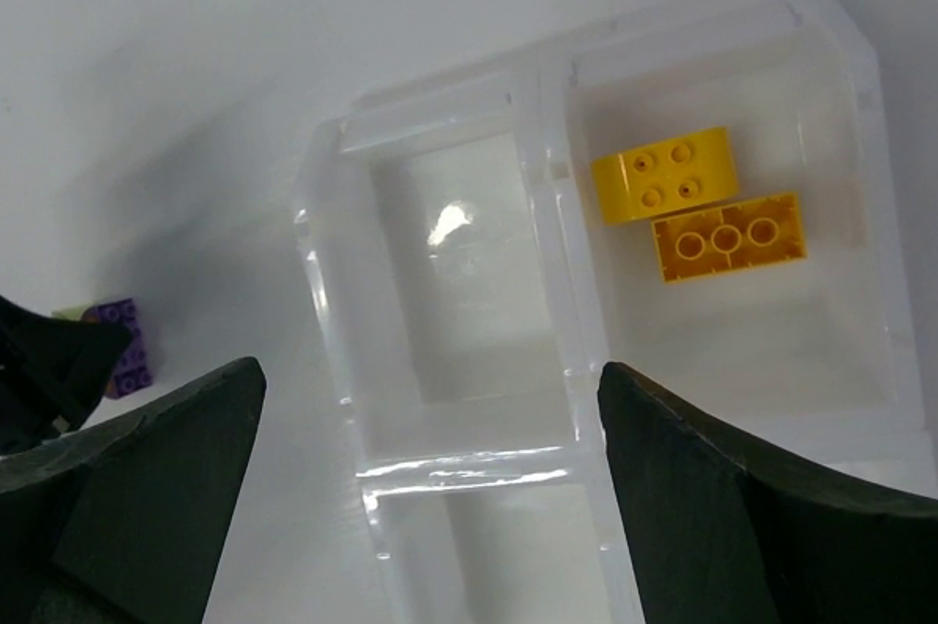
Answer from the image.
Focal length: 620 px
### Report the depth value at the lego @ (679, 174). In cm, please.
27.0

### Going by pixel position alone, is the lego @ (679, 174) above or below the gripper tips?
above

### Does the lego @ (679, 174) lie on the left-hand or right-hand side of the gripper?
right

